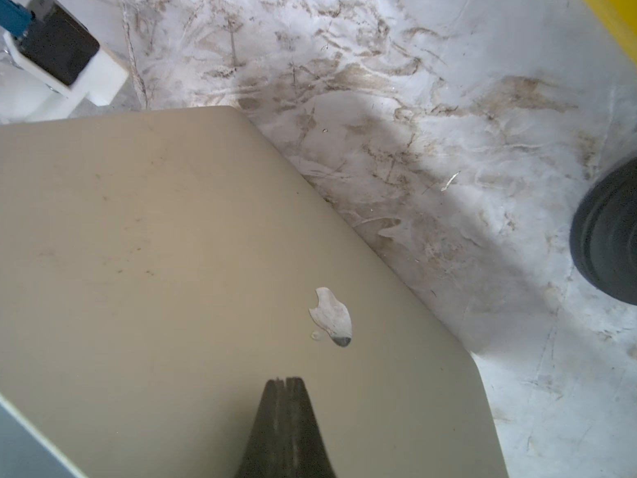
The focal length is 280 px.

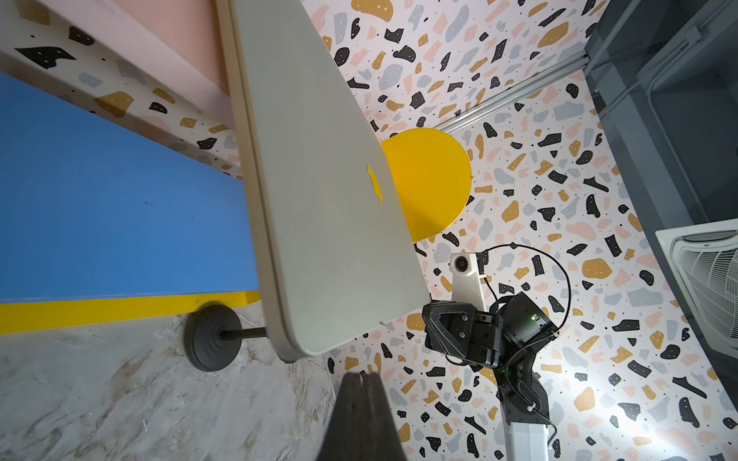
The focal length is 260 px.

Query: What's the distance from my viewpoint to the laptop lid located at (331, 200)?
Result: 109 millimeters
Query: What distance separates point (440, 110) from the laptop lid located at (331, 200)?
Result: 710 millimeters
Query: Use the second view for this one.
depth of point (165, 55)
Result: 77 millimeters
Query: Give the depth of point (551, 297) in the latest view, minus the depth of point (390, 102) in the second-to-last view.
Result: 457 millimeters
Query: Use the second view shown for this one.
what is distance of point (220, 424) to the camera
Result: 456 millimeters
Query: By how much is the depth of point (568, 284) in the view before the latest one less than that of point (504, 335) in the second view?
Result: 125 millimeters
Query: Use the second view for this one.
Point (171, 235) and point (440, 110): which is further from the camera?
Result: point (440, 110)
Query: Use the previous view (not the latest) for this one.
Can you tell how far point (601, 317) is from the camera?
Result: 262 millimeters
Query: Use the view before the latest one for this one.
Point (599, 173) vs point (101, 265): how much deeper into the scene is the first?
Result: 153 millimeters
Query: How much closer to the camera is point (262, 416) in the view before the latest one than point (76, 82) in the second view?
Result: 263 millimeters
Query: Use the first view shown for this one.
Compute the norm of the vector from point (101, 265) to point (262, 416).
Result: 69 millimeters
